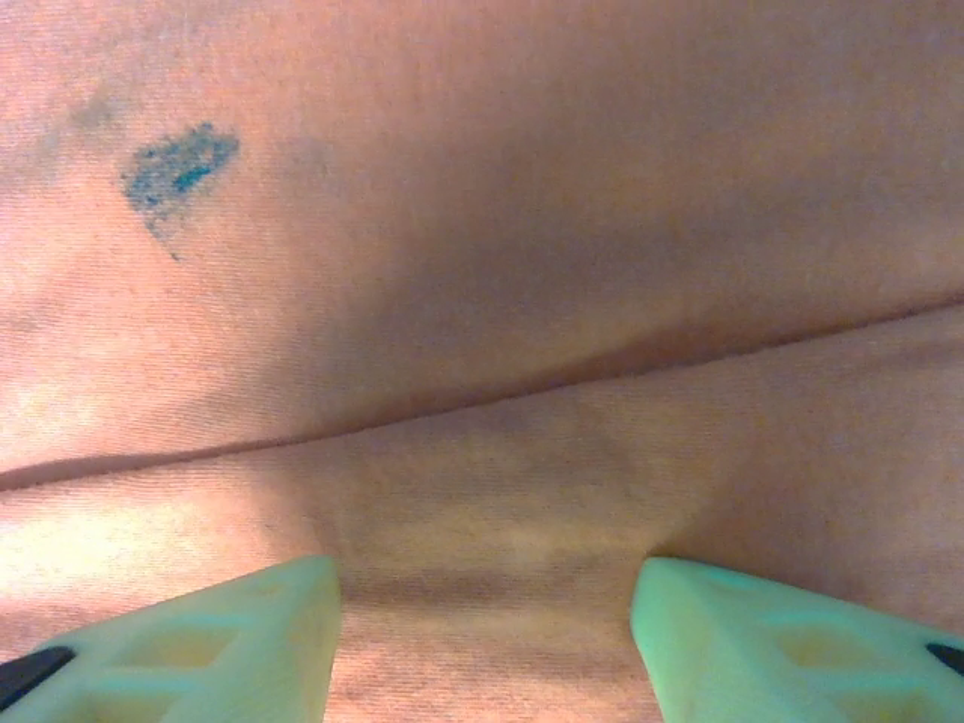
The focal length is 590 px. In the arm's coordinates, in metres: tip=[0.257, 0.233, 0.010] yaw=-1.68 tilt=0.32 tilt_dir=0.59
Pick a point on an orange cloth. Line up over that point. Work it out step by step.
Orange cloth: pixel (497, 454)
Going straight down, the gripper lands at: (493, 586)
Error right in the image ≈ 0.001 m
Error up in the image ≈ 0.023 m
Image right, in the arm's axes = (cos(yaw), sin(yaw)) = (cos(-1.68), sin(-1.68)) = (-0.109, -0.994)
Image up, in the arm's axes = (-sin(yaw), cos(yaw)) = (0.994, -0.109)
Move = error right × image right + error up × image up = 0.001 × (-0.109, -0.994) + 0.023 × (0.994, -0.109) = (0.023, -0.004) m
New position = tip + move = (0.257, 0.233) + (0.023, -0.004) = (0.280, 0.229) m
Length of the move = √(0.023² + (-0.004)²) = 0.023 m
Already lined up (within 0.02 m)? 0.023 ≥ 0.02, so no
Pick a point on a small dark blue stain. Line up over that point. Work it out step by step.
Small dark blue stain: pixel (178, 167)
Going straight down, the gripper lands at: (493, 586)
Error right in the image ≈ -0.048 m
Error up in the image ≈ 0.065 m
Image right, in the arm's axes = (cos(yaw), sin(yaw)) = (cos(-1.68), sin(-1.68)) = (-0.109, -0.994)
Image up, in the arm's axes = (-sin(yaw), cos(yaw)) = (0.994, -0.109)
Move = error right × image right + error up × image up = -0.048 × (-0.109, -0.994) + 0.065 × (0.994, -0.109) = (0.070, 0.041) m
New position = tip + move = (0.257, 0.233) + (0.070, 0.041) = (0.327, 0.274) m
Length of the move = √(0.070² + 0.041²) = 0.081 m
Already lined up (within 0.02 m)? 0.081 ≥ 0.02, so no
